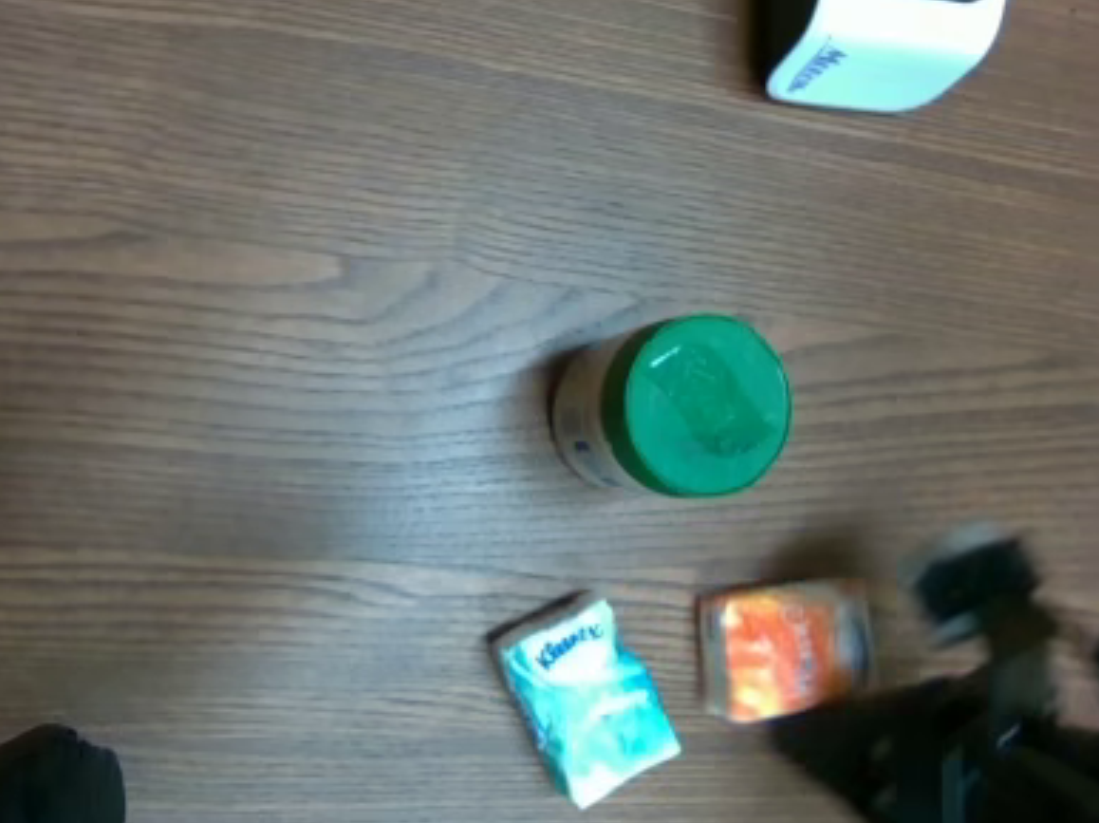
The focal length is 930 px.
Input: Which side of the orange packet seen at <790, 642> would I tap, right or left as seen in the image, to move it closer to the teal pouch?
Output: Right.
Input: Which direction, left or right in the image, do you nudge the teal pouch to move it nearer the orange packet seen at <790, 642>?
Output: Right.
